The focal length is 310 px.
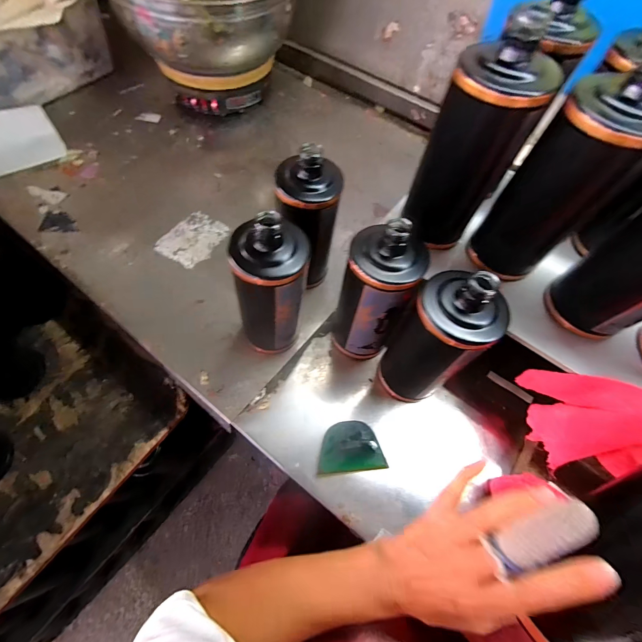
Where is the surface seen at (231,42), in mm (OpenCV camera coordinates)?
(-153, -462, 539)

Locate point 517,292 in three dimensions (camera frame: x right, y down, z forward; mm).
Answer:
(228, -32, 379)

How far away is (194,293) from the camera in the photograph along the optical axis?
1.515 ft

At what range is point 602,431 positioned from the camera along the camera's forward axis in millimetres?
304

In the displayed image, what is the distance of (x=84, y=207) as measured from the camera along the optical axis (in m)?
0.508

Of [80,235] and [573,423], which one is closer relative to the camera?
[573,423]

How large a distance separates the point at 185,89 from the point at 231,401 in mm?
596

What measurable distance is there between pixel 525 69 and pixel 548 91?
2.5 cm

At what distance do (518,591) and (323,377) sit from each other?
272mm

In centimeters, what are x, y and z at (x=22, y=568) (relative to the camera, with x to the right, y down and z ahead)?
(-38.4, 31.9, 37.4)

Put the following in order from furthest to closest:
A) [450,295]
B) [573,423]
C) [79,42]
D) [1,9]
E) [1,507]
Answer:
[79,42] > [1,9] > [1,507] > [573,423] > [450,295]

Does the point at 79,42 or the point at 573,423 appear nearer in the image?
the point at 573,423

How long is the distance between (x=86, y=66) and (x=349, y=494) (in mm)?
911

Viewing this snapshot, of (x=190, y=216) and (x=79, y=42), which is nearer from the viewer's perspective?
(x=190, y=216)

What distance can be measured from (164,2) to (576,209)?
636mm

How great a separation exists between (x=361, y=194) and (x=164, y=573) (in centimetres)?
105.0

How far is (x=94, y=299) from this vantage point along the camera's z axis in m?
0.438

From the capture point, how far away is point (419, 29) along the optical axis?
1.990ft

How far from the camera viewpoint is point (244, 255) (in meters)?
0.297

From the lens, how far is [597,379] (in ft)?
1.003

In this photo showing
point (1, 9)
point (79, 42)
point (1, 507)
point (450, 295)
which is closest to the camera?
point (450, 295)

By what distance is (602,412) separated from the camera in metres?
0.304

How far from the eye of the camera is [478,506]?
227mm
